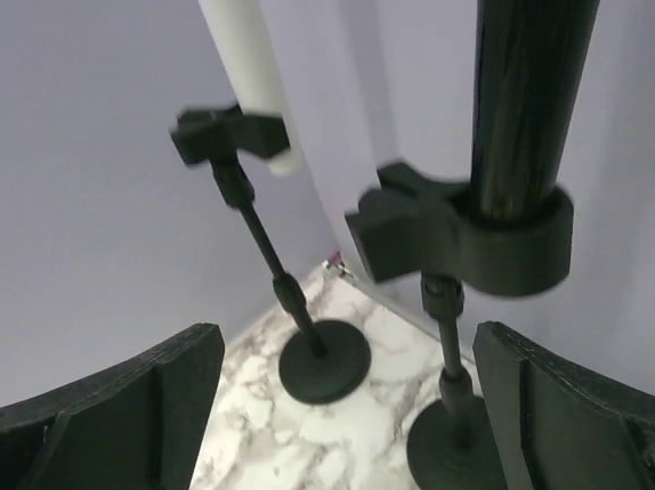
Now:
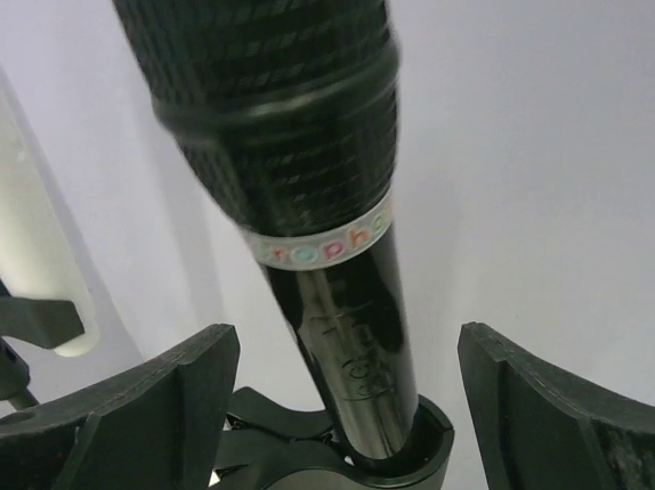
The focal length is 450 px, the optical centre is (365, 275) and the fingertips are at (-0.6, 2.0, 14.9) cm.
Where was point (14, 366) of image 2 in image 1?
[243, 183]
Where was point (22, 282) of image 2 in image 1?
[249, 98]
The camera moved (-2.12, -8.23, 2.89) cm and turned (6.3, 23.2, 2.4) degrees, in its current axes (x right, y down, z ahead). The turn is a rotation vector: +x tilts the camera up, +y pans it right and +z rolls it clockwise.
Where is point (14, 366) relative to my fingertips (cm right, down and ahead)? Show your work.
Same point in image 1: (243, 183)
Lens distortion: small
With the camera's turn undone = (243, 183) rotated by (-6.3, -23.2, -2.4) degrees = (10, 230)
Parallax in y = 230 - 366 = -136 px
Pixels from centre = 230 - 275 = -45 px
Depth = (focal length · move down - pixels from centre · move ahead) / parallax = (450 · (-8.23) - (-45) · 2.89) / (-136) = (-3703.5 - (-130.05)) / (-136) = -3573.45 / (-136) = 26.3 cm
Right of the camera ≈ -20.9 cm
Down from the camera ≈ 5.4 cm
From the fingertips = (right, down, depth) - fingertips = (-20.9, 5.4, 26.3) - (-0.6, 2.0, 14.9) = (-20.3, 3.4, 11.4) cm
Would closing now pinch that exact spot? no
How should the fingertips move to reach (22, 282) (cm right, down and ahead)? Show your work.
Same point in image 1: (249, 98)
Lens distortion: small
With the camera's turn undone = (249, 98) rotated by (-6.3, -23.2, -2.4) degrees = (20, 132)
Parallax in y = 132 - 282 = -150 px
Pixels from centre = 132 - 275 = -143 px
Depth = (focal length · move down - pixels from centre · move ahead) / parallax = (450 · (-8.23) - (-143) · 2.89) / (-150) = (-3703.5 - (-413.27)) / (-150) = -3290.23 / (-150) = 21.9 cm
Right of the camera ≈ -17.0 cm
Down from the camera ≈ 0.3 cm
From the fingertips = (right, down, depth) - fingertips = (-17.0, 0.3, 21.9) - (-0.6, 2.0, 14.9) = (-16.4, -1.7, 7.0) cm
Would closing now pinch that exact spot? no
